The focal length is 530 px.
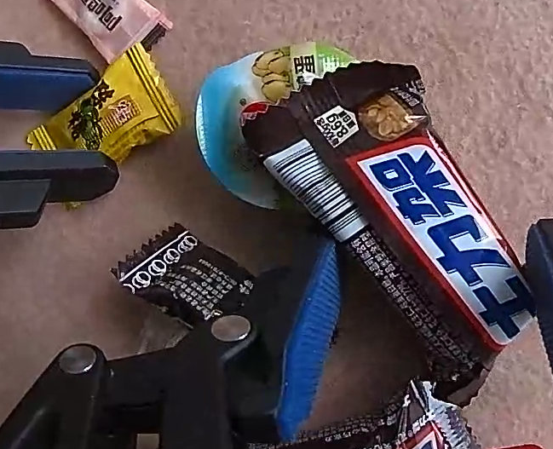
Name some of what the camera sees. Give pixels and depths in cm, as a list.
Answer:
- dark candy packet [186,278]: 12.3 cm
- yellow jelly cup [230,129]: 12.1 cm

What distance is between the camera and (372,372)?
12.9 centimetres

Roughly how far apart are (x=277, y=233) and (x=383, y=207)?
1.49 inches

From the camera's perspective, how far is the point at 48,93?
0.458 ft

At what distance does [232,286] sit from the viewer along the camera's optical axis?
12.5 centimetres

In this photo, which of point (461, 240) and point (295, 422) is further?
point (461, 240)

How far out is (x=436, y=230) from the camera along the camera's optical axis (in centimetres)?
10.4

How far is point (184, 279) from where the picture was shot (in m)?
0.122

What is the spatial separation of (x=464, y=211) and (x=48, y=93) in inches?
4.58

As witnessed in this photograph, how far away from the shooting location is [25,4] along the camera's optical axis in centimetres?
15.6

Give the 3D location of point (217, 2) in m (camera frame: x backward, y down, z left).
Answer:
(-0.146, -0.064, 0.020)

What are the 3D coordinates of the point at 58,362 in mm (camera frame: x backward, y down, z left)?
(-83, 25, 38)

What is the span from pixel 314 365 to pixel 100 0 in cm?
12.5

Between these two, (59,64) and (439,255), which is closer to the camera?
(439,255)

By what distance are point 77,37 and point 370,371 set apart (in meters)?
0.129

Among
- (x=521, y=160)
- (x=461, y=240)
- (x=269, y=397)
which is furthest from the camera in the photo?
(x=521, y=160)

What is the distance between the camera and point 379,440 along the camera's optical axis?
11.3 centimetres

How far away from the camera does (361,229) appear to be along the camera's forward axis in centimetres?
10.7
